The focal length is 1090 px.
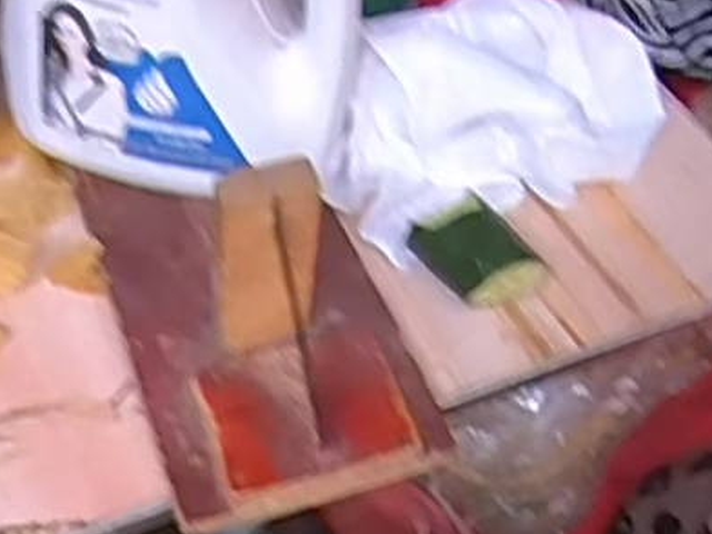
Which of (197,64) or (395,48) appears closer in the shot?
(197,64)

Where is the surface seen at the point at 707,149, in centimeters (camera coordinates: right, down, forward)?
(19.5, -6.5, 61.5)

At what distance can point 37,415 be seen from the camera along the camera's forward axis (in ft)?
1.521

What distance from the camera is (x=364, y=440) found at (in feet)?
1.449

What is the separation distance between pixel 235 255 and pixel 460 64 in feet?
0.581

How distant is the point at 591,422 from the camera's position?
3.282ft

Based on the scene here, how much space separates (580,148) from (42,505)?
310 mm

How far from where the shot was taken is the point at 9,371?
18.84 inches

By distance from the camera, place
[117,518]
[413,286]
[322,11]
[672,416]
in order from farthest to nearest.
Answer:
1. [672,416]
2. [413,286]
3. [322,11]
4. [117,518]

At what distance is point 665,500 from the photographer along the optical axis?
48.6cm

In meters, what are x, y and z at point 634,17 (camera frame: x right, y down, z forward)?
(0.273, -0.245, 1.082)

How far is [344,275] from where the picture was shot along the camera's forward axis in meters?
0.515

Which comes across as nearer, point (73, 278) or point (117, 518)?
point (117, 518)

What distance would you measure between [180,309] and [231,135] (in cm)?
8.3

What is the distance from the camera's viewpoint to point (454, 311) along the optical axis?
524mm

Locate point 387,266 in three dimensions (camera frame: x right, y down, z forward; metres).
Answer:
(0.015, 0.000, 0.534)

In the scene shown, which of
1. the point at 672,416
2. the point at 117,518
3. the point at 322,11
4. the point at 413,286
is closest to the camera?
the point at 117,518

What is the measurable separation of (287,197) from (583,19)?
0.837 ft

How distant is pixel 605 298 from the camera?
53.9cm

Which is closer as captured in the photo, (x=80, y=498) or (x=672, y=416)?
(x=80, y=498)

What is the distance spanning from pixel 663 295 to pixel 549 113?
105 mm

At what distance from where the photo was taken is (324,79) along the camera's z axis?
498 mm

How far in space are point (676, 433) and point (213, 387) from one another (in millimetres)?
631
